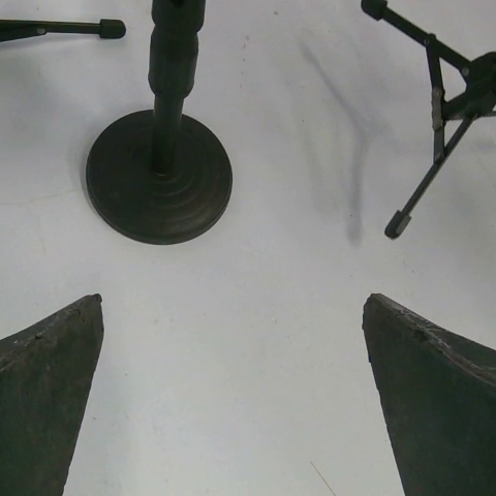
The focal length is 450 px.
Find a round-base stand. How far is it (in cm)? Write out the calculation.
Position in the image: (162, 209)
Endpoints: (86, 168), (231, 188)
Apparent size = √((231 − 86)² + (188 − 168)²) = 146 px
True size ≈ 10.8 cm
Depth = focal length × true size / apparent size = 450 × 10.8 / 146 = 33.3 cm
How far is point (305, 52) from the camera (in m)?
0.42
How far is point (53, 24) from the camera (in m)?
0.35
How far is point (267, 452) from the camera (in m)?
0.30
